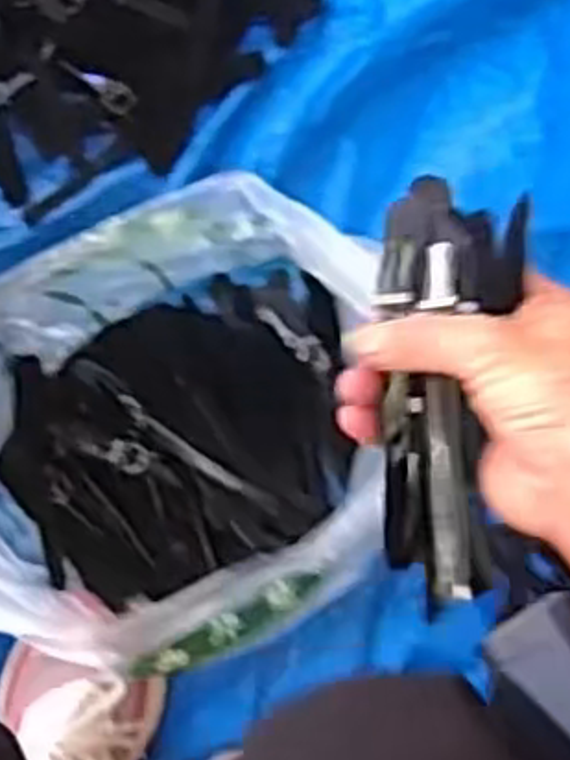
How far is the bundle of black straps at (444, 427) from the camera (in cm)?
46.1
